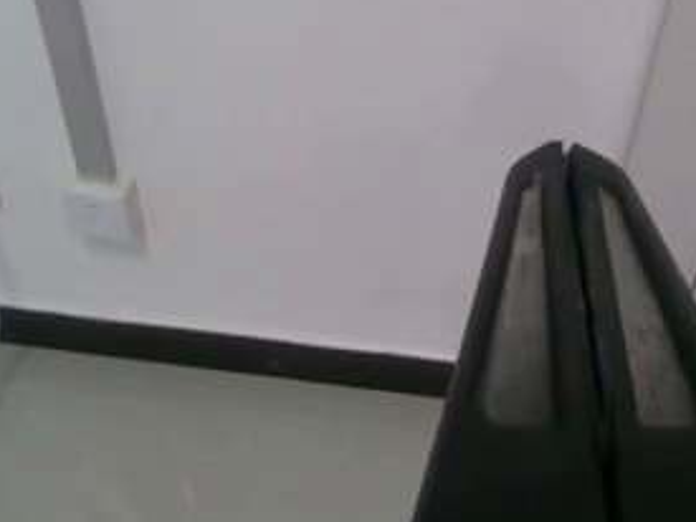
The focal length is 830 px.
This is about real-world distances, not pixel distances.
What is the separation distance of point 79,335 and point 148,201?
0.207 meters

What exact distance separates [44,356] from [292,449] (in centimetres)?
28.5

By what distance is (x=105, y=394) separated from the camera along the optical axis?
91.3 centimetres

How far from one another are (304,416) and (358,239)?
21.6 centimetres

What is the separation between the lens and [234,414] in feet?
2.935

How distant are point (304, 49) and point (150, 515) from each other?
1.514ft

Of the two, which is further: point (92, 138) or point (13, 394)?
point (13, 394)

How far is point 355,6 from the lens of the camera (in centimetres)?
62.6

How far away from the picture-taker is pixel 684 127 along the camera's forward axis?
492 mm

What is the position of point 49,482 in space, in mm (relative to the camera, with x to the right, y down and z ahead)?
(-276, 207, 859)

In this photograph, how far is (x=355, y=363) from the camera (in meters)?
0.883

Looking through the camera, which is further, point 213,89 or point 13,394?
point 13,394

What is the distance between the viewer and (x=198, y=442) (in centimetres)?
87.7

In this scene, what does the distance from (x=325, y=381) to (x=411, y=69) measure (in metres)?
0.383

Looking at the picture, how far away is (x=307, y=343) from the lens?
0.886 metres

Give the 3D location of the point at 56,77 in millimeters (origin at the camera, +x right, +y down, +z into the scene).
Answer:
(-227, -147, 698)

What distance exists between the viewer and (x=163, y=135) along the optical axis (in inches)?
29.13

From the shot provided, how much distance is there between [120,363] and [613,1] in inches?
24.85

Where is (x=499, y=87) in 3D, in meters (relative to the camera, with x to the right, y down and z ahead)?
(0.120, -0.139, 0.647)

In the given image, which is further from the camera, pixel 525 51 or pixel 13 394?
pixel 13 394

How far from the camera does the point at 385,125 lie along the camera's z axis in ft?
2.269
